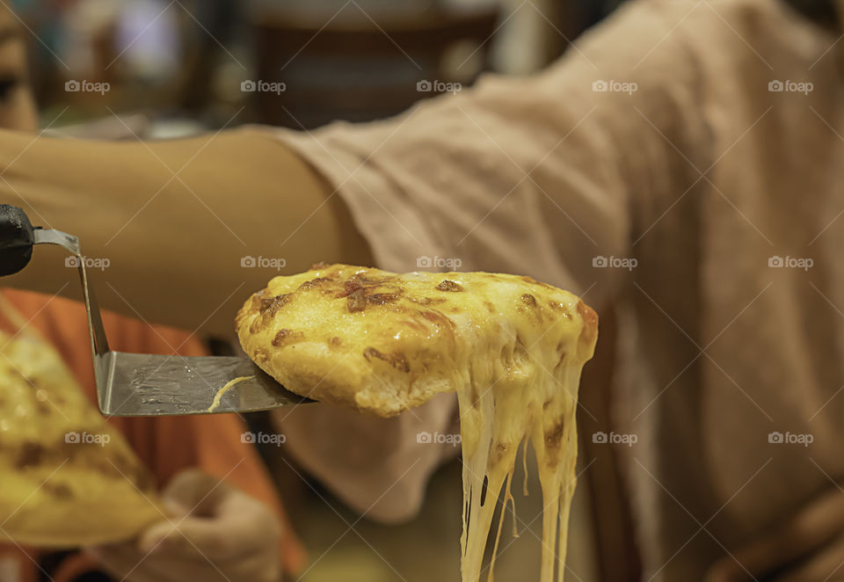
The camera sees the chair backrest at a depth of 181 cm.
